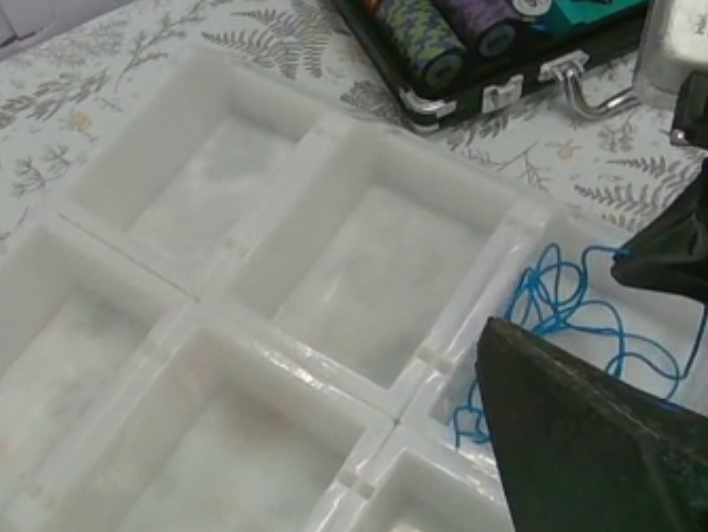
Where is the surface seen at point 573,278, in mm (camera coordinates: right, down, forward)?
(128, 7, 513)

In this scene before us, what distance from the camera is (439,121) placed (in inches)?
21.88

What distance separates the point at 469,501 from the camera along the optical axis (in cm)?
38.6

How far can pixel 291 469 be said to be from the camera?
0.463 m

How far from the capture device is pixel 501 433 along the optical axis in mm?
144

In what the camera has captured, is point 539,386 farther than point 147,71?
No

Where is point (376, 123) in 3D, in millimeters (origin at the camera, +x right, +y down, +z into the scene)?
(13, -87, 514)

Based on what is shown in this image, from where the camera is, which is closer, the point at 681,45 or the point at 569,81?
the point at 681,45

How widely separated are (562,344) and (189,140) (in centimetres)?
27.2

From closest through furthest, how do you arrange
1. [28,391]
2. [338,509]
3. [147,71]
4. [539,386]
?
[539,386] → [338,509] → [28,391] → [147,71]

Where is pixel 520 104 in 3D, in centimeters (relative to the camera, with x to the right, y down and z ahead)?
(11.1, -11.0, 58.1)

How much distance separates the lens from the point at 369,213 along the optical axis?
54.2cm

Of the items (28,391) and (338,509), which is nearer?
(338,509)

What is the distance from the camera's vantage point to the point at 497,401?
14.6cm

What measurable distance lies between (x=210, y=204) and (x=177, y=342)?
6.05 inches

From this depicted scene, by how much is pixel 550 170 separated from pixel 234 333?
248 mm

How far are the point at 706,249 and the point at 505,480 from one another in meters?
0.175

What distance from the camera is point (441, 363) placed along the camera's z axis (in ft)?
1.342

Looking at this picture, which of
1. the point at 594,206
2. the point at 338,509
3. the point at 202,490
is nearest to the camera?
the point at 338,509

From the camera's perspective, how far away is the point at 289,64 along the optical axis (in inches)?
24.03

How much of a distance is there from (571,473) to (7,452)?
43.5 centimetres

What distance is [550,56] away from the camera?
0.553 meters

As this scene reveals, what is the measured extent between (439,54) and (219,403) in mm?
264
